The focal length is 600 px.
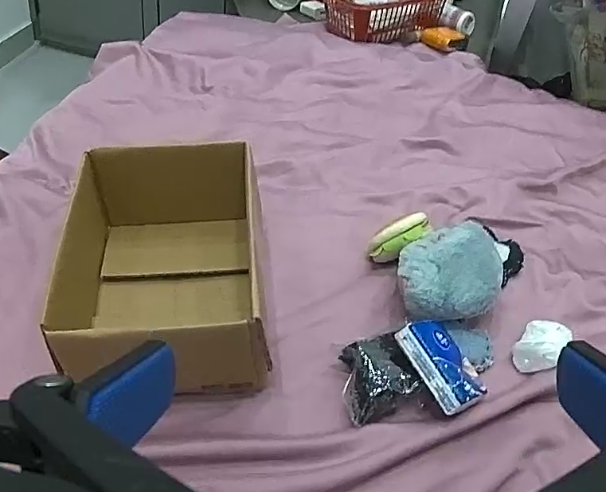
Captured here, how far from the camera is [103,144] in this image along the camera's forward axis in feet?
2.079

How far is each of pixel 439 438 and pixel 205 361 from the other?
0.562ft

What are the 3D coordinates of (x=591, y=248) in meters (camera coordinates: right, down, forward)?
(0.291, 0.006, 0.553)

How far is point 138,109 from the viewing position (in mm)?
675

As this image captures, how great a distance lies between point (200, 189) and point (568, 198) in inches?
15.31

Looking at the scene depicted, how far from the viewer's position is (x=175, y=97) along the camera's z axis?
0.693 m

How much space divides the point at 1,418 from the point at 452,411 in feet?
1.148

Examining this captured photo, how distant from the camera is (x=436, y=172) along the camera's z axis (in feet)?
2.018

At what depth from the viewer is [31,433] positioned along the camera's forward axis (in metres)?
0.083

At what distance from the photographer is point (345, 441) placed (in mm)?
399

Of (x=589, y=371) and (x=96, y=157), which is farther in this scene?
(x=96, y=157)

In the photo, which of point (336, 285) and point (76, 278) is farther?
point (336, 285)

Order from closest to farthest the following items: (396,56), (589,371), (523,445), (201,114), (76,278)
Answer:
(589,371) < (523,445) < (76,278) < (201,114) < (396,56)

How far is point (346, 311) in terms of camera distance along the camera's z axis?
1.613 ft

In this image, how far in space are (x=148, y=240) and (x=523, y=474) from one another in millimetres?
380

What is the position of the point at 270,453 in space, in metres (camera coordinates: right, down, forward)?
(-0.025, 0.144, 0.396)

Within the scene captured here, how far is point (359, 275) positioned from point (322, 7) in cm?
59.8

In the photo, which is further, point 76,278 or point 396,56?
point 396,56

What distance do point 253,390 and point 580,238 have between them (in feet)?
1.185

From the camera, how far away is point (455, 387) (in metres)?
0.391

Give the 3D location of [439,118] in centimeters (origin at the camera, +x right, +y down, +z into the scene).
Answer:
(16.3, -15.3, 68.5)

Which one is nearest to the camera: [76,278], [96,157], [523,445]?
[523,445]

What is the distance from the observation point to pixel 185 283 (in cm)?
51.1
